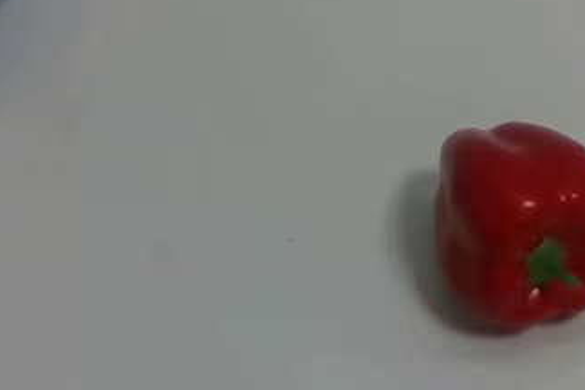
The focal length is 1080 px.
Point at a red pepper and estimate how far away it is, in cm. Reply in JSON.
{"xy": [528, 226], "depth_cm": 42.0}
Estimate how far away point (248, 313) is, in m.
0.457
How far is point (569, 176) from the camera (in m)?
0.430
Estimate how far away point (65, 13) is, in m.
0.572
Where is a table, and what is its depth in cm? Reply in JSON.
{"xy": [212, 161], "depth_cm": 51.0}
